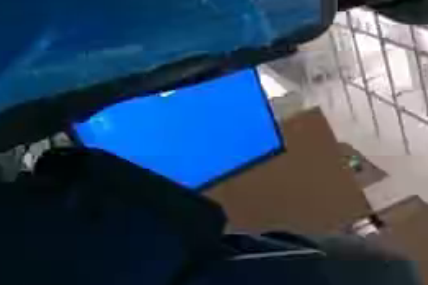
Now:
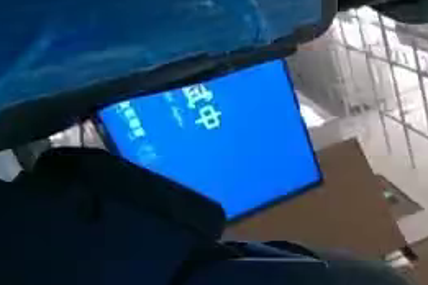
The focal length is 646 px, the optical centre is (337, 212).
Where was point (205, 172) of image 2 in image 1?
[162, 143]
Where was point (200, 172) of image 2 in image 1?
[157, 144]
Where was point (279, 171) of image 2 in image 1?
[239, 139]
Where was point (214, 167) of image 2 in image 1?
[171, 138]
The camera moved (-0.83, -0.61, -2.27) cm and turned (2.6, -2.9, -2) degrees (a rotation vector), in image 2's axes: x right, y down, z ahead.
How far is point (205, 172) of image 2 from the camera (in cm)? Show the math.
Match in image 1: (162, 143)
Lens distortion: small
Without the rotation = (162, 143) rotated by (-2.6, 2.9, 2) degrees = (199, 168)
Parallax in x = 199 − 205 = -6 px, too small to triangulate
Estimated depth ≈ 126.3 cm
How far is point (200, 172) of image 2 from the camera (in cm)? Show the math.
Match in image 1: (157, 144)
Lens distortion: small
Without the rotation = (157, 144) rotated by (-2.6, 2.9, 2) degrees = (194, 169)
Parallax in x = 194 − 200 = -6 px, too small to triangulate
Estimated depth ≈ 126.1 cm
